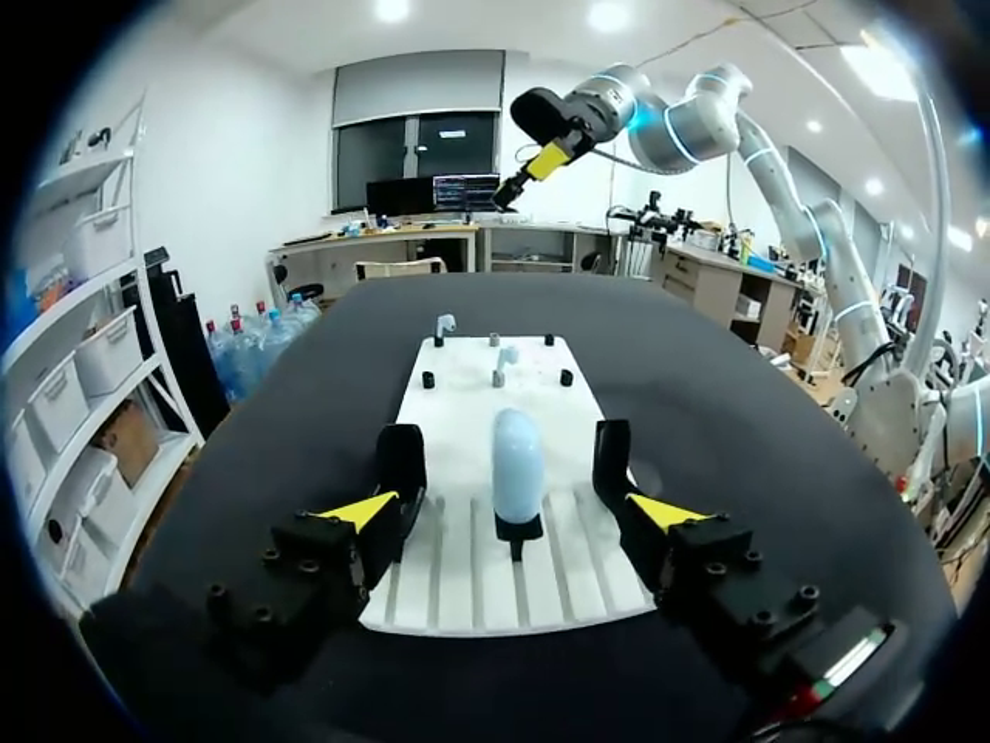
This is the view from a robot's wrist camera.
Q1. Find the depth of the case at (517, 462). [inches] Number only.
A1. 5.3

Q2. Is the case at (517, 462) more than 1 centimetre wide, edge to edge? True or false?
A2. True

